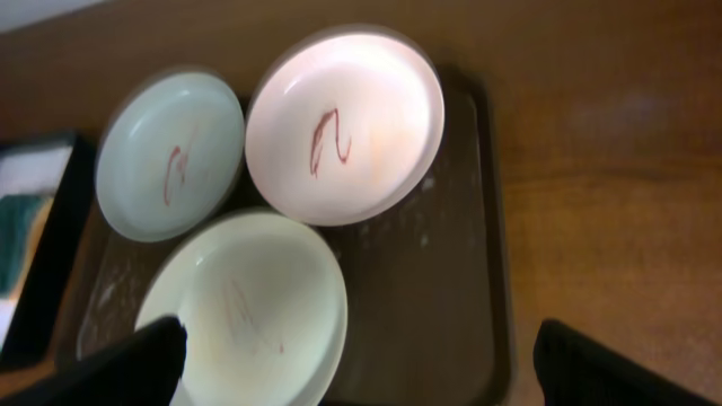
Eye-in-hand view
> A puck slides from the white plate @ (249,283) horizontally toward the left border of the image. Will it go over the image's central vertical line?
no
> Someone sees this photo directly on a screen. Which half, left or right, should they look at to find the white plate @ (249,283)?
left
